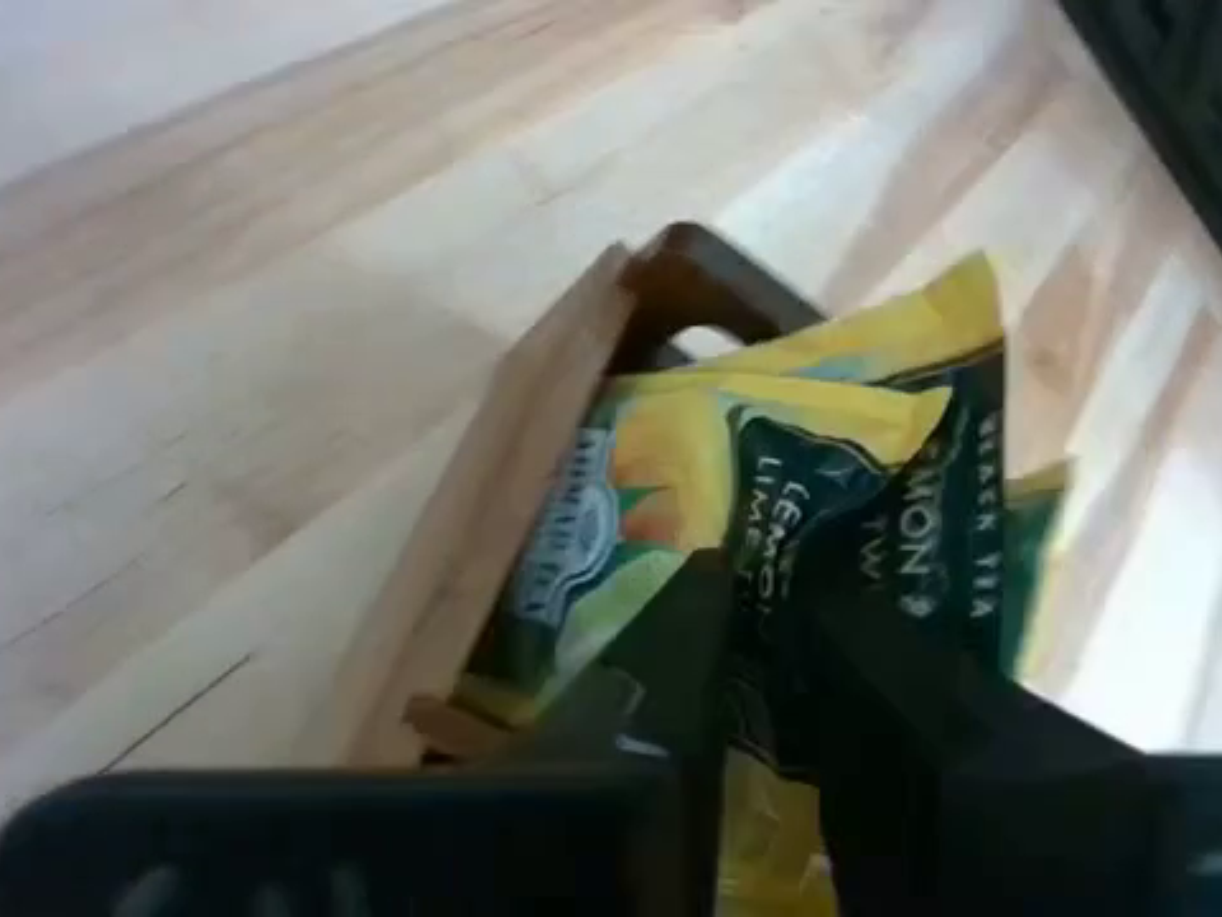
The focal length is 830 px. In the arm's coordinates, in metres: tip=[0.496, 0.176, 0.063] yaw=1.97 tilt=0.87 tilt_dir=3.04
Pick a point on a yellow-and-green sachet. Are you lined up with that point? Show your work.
Yellow-and-green sachet: at (777, 472)
Going straight down, the gripper lands at: (565, 660)
Offset right in the image: about -0.004 m
Offset up in the image: about 0.015 m
Image right, in the arm's axes = (cos(yaw), sin(yaw)) = (cos(1.97), sin(1.97)) = (-0.389, 0.921)
Image up, in the arm's axes = (-sin(yaw), cos(yaw)) = (-0.921, -0.389)
Move = offset right * image right + offset up * image up = -0.004 * (-0.389, 0.921) + 0.015 * (-0.921, -0.389) = (-0.012, -0.010) m
Target = tip + move = (0.496, 0.176) + (-0.012, -0.010) = (0.484, 0.166) m
Distance to move = sqrt((-0.012)^2 + (-0.010)^2) = 0.016 m
Lined up (within 0.02 m)? 0.016 < 0.02, so yes
